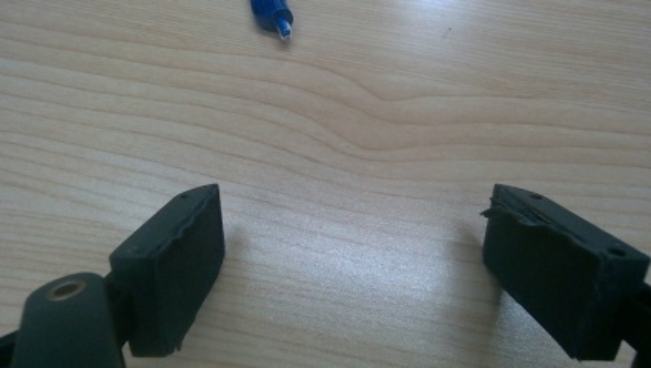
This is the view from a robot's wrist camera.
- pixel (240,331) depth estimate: 9.5 centimetres.
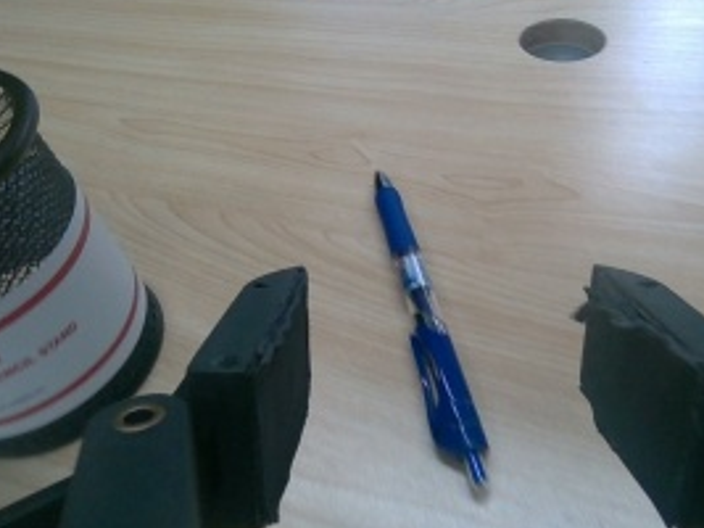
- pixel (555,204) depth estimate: 24.5 centimetres.
